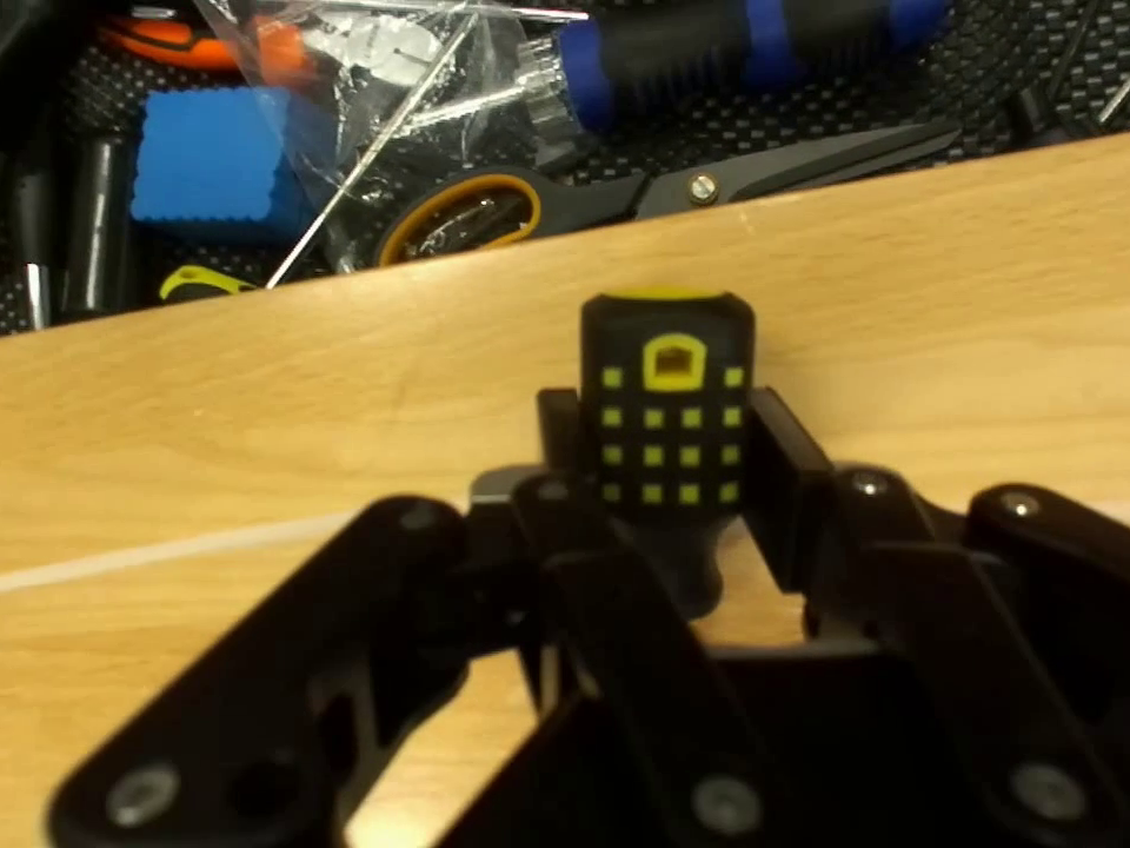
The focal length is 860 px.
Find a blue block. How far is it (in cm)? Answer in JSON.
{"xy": [223, 196], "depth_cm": 28.3}
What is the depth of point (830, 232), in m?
0.169
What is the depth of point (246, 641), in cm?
9.7
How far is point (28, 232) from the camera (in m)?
0.317
